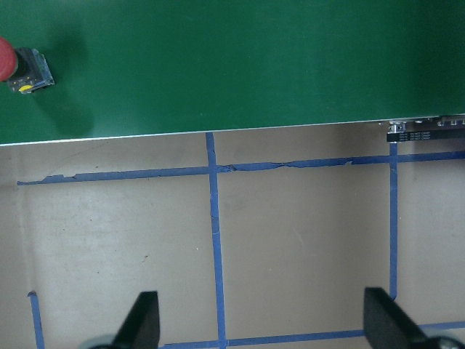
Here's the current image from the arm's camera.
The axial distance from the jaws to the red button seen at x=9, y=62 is 150 mm.
